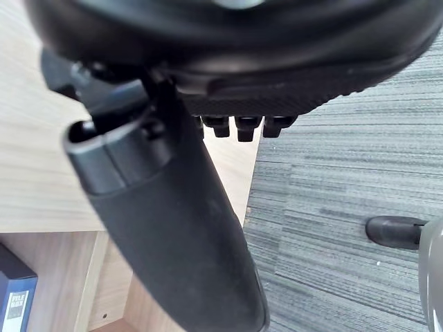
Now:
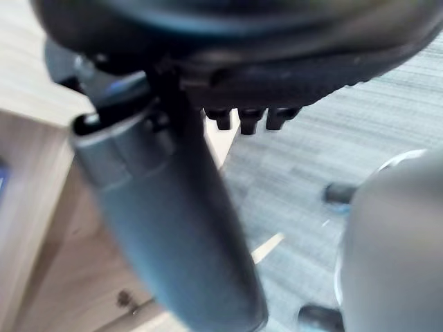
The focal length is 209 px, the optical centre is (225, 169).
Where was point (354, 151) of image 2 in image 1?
[380, 183]
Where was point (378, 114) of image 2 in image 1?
[392, 143]
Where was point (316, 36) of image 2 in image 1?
on the gripper
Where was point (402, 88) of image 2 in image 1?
[407, 114]
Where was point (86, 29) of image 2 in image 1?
on the gripper
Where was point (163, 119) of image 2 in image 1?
on the gripper
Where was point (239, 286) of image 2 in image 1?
on the gripper
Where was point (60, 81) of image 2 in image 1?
on the gripper
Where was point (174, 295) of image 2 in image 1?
moved
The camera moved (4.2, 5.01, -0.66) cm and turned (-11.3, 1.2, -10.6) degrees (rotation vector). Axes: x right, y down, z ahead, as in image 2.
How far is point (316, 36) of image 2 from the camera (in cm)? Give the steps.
Match in image 1: it moves with the camera, so can't triangulate
Depth ≈ 4.4 cm
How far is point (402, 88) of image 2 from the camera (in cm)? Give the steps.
Match in image 1: (407, 114)
Lens distortion: small
Corrected for the turn = (407, 114) rotated by (11.3, -1.2, 10.6) degrees = (421, 105)
Shift in x = 421 - 402 = 19 px
Pixels from centre = 421 - 225 = 196 px
Depth = (focal length · move right - pixels from centre · move ahead) / shift = (209 · 4.2 - 196 · (-0.66)) / 19 = (877.8 - (-129.36)) / 19 = 1007.16 / 19 = 53.0 cm
